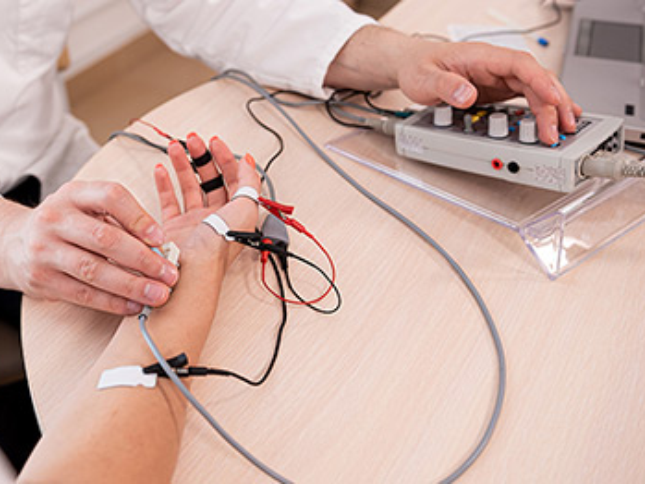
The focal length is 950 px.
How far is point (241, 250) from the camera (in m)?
0.787
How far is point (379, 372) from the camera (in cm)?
69.3
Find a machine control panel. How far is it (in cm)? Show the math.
Location: (505, 145)
Endpoints: (396, 135), (620, 150)
Span in the image = √((620 - 396)² + (150 - 135)²) = 225 px
Physical span ≈ 19.0 cm
Depth = focal length · physical span / span in the image = 950 · 19.0 / 225 = 80.2 cm
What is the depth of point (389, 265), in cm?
76.9
